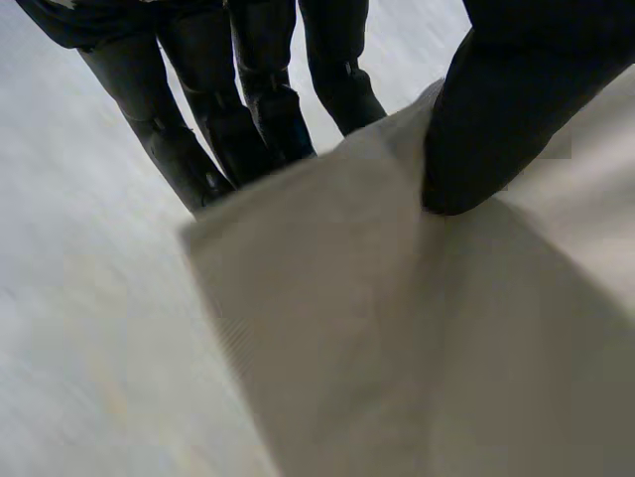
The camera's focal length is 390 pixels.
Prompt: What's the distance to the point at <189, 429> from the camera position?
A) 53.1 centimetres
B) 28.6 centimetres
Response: A) 53.1 centimetres

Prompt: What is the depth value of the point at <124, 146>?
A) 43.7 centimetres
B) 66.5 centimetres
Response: B) 66.5 centimetres

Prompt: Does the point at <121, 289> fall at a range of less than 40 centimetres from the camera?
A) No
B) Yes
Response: A) No

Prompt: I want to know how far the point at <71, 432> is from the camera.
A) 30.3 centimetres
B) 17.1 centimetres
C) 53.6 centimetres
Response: C) 53.6 centimetres

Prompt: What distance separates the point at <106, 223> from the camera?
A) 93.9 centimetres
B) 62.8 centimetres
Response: B) 62.8 centimetres

